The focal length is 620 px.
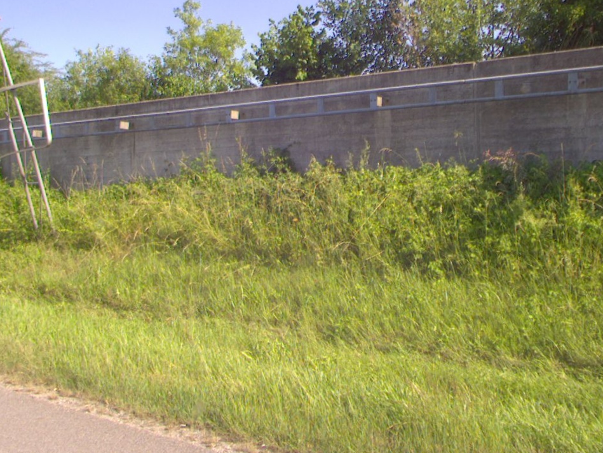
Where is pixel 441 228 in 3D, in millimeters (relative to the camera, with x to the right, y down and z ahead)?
(1598, 21, 7181)

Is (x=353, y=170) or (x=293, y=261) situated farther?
(x=353, y=170)

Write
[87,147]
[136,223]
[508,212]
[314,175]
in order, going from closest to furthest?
[508,212] < [314,175] < [136,223] < [87,147]

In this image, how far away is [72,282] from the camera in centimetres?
872

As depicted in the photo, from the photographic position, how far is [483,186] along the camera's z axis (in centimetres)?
728

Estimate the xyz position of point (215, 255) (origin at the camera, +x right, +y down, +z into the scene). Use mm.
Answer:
(-1170, 370, 8435)

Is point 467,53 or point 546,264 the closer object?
point 546,264

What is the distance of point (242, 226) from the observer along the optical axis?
28.3ft

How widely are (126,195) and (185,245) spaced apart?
2.34m

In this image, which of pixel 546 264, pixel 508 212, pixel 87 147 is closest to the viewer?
pixel 546 264

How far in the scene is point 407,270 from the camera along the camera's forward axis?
23.3 ft

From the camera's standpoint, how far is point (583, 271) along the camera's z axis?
6.21 metres

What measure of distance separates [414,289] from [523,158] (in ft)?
7.29

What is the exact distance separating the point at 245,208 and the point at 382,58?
410cm

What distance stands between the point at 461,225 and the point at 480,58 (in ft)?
9.64

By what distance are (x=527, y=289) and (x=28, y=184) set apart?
8.11 meters

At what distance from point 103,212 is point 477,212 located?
19.8ft

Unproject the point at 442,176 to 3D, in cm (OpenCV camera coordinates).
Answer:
(170, -58, 752)

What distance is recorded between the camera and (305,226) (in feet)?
26.2

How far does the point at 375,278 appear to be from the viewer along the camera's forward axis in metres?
7.08

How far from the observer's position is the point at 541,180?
710 centimetres

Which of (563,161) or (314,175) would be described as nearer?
(563,161)

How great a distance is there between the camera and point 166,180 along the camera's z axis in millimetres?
10826
